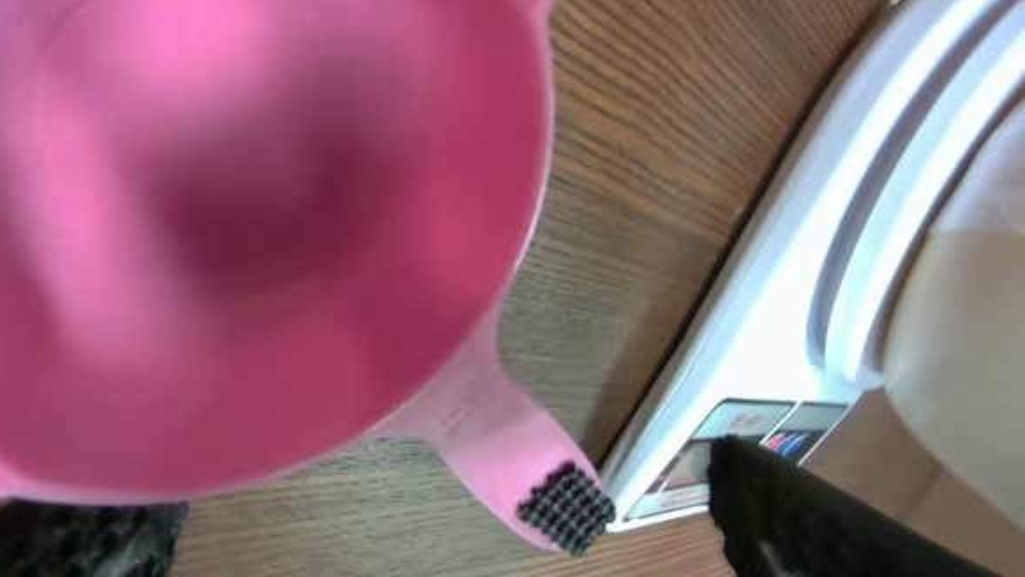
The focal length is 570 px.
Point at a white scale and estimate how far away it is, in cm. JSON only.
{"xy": [768, 371], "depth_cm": 18.3}
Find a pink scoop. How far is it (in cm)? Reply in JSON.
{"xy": [223, 127], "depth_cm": 8.3}
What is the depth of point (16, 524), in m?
0.062
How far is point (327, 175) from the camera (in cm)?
9.4
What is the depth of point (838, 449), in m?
0.374
